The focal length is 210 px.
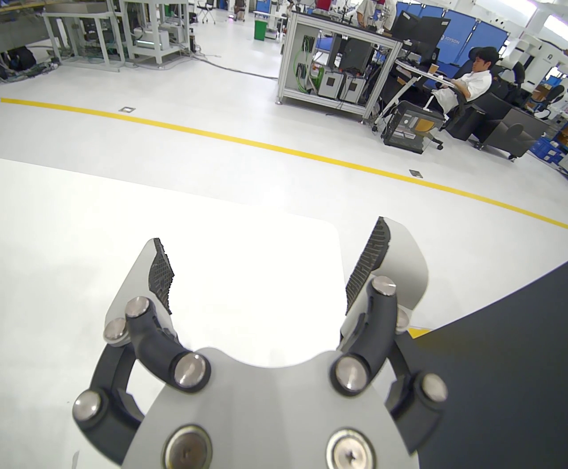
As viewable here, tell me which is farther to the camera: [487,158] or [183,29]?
[183,29]

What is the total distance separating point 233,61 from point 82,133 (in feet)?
9.82

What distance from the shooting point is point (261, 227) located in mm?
418

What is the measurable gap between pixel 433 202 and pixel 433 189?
228 mm

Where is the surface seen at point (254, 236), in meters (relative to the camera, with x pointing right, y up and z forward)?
(-0.033, -0.015, 0.403)

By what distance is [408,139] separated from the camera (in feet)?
7.58

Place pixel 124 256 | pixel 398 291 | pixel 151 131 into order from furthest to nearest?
pixel 151 131
pixel 124 256
pixel 398 291

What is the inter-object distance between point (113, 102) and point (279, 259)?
269.7 cm

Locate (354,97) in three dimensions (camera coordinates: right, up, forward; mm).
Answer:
(1001, 1569, 2466)

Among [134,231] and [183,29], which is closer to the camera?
[134,231]

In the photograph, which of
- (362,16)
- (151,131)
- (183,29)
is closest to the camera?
(151,131)

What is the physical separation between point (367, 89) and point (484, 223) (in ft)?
6.46

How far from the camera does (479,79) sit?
186.3 cm

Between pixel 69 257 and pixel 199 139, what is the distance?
1.73 m

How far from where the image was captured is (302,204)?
147.0 centimetres

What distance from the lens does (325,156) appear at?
1.96 meters

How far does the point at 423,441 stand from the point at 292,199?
146.0 centimetres

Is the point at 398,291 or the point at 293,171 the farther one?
the point at 293,171

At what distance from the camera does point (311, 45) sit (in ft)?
7.34

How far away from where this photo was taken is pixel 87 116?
1873 mm

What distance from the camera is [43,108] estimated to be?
1893mm

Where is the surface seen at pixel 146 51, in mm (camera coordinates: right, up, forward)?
(-1741, 2481, 2837)

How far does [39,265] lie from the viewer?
0.31 m
